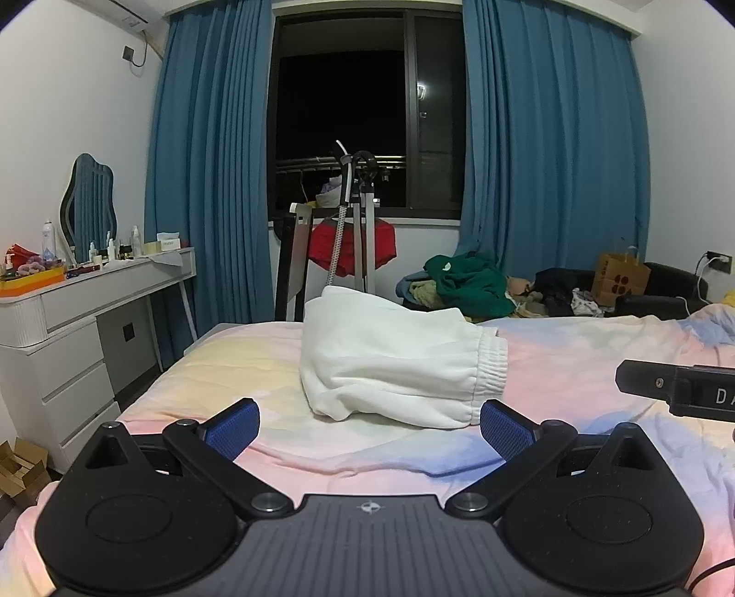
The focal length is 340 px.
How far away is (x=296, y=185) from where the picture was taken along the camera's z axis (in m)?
2.091

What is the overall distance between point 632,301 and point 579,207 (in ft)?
2.933

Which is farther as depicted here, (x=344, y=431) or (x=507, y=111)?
(x=507, y=111)

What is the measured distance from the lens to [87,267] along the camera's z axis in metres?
1.071

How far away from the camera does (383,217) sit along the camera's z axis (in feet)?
6.314

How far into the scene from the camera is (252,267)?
1.891m

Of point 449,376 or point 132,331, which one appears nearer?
point 449,376

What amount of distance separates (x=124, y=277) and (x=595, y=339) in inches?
66.35

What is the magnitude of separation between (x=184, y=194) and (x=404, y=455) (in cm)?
205.3

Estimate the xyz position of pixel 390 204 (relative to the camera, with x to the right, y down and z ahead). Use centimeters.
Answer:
(10.7, -74.5, 205.9)

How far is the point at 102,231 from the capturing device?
135.8 centimetres

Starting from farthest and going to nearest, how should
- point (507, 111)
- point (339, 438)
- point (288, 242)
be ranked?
point (507, 111) → point (288, 242) → point (339, 438)

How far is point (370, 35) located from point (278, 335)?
2197 mm

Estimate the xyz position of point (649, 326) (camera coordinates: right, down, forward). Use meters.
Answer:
(0.803, 0.008, 0.761)

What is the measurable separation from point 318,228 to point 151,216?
3.980 ft

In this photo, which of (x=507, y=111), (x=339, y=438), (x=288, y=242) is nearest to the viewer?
(x=339, y=438)

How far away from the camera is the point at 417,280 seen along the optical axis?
68.16 inches

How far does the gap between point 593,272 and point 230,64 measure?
260.5cm

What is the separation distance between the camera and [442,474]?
1.181 ft

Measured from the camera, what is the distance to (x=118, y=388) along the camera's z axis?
1574 millimetres

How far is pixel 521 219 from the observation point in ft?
5.874

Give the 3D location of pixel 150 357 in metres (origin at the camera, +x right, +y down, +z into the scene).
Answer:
(-1.465, 0.221, 1.906)

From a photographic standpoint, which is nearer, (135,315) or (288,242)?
(288,242)
